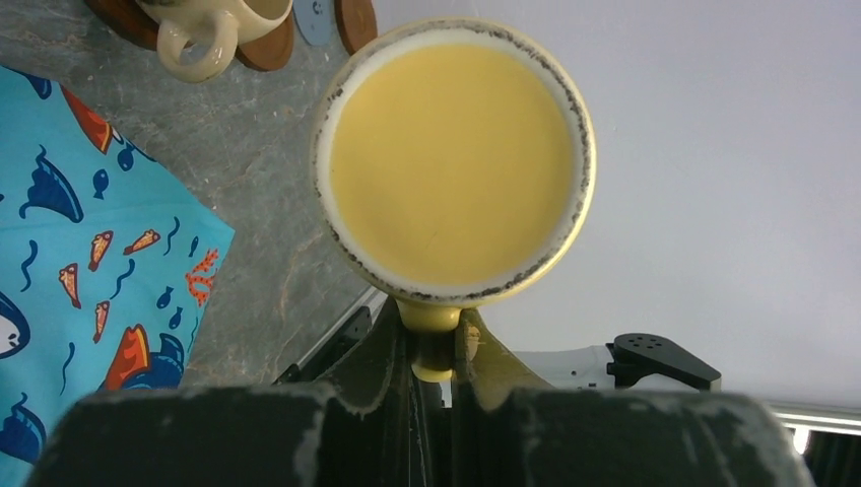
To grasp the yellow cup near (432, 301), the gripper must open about 6 cm.
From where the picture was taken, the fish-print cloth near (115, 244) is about 25 cm away.
